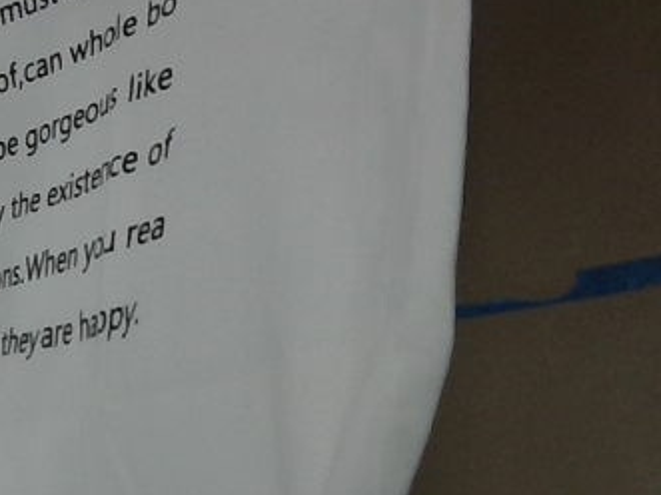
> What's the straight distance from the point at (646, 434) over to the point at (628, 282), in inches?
2.0 in
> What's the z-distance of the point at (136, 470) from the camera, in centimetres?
25.1 cm
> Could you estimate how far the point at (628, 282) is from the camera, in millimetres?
305 mm
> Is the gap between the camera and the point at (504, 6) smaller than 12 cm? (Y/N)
N
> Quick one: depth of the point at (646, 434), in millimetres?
318 mm
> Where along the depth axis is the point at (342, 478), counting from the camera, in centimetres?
20.6 cm
